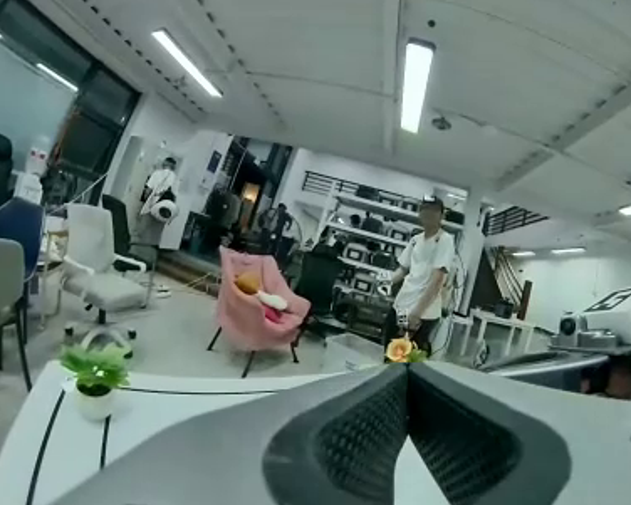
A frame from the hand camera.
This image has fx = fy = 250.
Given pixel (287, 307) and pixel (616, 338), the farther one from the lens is pixel (287, 307).
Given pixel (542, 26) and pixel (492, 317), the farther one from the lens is pixel (492, 317).
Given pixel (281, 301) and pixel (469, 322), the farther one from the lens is pixel (469, 322).
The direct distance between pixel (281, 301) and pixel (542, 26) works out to 300 cm.
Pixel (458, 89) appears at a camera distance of 193 cm.
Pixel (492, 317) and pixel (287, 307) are 269 cm apart.
